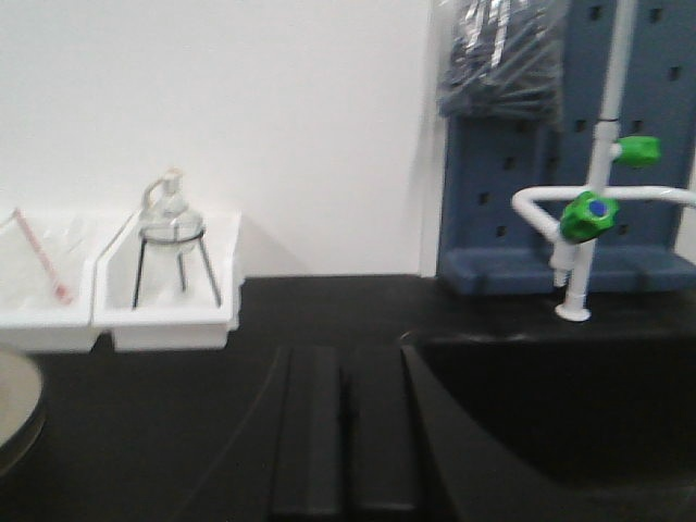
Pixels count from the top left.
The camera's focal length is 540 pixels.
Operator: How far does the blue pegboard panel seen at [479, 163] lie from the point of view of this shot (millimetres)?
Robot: approximately 813 millimetres
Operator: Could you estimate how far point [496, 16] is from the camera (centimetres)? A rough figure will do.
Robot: approximately 71 centimetres
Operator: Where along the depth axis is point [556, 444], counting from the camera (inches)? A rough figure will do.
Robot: approximately 31 inches
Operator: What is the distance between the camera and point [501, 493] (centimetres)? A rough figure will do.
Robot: approximately 7 centimetres
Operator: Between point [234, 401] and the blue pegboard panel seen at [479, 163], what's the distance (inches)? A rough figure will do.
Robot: approximately 19 inches
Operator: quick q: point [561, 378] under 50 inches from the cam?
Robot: yes
